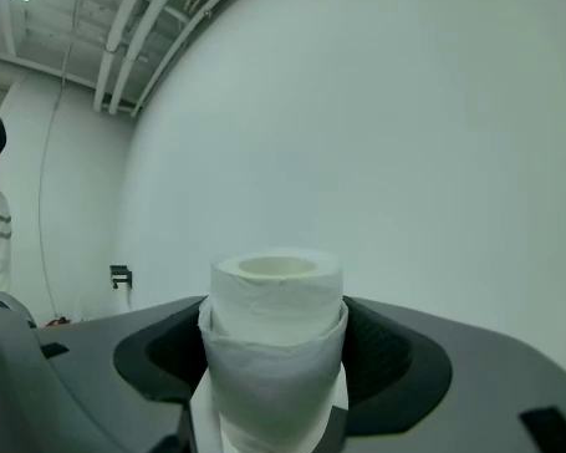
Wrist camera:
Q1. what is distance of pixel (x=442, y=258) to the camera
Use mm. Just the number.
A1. 141

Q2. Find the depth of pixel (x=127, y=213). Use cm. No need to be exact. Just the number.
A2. 103

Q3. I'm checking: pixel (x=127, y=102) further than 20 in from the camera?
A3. yes

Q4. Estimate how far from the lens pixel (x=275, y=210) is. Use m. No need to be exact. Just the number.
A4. 0.26

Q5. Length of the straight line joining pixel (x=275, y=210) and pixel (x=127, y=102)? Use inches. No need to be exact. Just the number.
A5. 93

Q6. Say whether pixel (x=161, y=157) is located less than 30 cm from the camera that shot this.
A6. no

